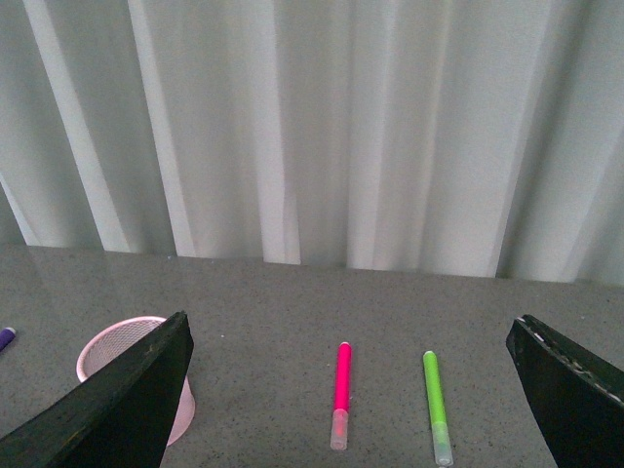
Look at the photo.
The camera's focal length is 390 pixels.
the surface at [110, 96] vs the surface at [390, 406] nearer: The surface at [390, 406].
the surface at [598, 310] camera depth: 0.535 m.
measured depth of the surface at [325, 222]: 0.650 m.
